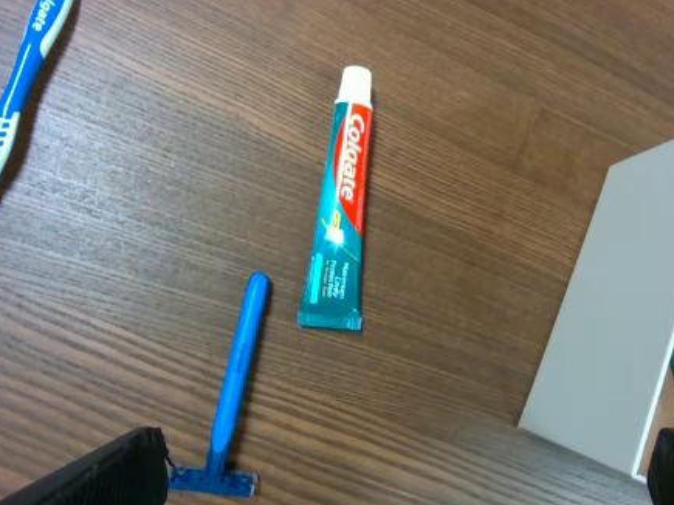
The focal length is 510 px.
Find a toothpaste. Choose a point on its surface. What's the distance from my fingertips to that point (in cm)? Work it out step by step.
Where the fingertips would meet: pixel (406, 454), depth ~ 9.5 cm
Toothpaste: pixel (333, 292), depth ~ 26.9 cm
Forward = object depth - fingertip depth = 26.9 - 9.5 = 17.4 cm
Right of the fingertips ~ -4.0 cm
Down from the fingertips ~ -2.5 cm
Straight-line distance = sqrt(forward**2 + right**2 + down**2) = sqrt(17.4**2 + (-4.0)**2 + (-2.5)**2) = 18.0 cm
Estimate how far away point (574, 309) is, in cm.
30.3
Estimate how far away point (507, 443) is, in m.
0.303
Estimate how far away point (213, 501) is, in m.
0.255
